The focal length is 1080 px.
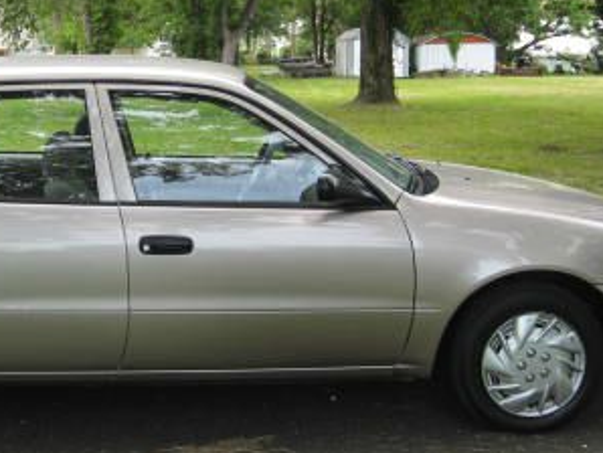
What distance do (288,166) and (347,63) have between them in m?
56.8

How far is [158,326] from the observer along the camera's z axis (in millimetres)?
4368

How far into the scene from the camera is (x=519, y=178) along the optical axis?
5.59 m

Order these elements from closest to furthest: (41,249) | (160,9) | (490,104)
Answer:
(41,249) → (490,104) → (160,9)

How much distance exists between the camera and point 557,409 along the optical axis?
15.7 ft

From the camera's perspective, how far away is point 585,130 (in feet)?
68.9

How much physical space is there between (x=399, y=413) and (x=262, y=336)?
3.13ft

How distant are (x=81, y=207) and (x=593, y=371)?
2274 millimetres

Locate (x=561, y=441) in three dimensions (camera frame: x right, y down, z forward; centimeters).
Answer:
(108, 90, 475)

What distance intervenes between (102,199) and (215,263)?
54 centimetres

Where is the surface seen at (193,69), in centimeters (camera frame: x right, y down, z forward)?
(-48, -70, 474)

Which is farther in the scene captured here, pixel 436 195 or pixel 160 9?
pixel 160 9

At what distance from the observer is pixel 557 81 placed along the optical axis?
1904 inches

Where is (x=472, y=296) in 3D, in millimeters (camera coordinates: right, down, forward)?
(707, 289, 4652)

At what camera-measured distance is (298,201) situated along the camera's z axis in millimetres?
4542

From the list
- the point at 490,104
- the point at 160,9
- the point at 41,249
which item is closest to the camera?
the point at 41,249

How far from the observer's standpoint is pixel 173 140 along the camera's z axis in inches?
180

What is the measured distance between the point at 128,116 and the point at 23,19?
25989mm

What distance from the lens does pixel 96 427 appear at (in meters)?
4.76

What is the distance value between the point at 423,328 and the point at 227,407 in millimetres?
1069

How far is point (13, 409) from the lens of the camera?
4.95 m

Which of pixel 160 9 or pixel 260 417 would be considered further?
pixel 160 9
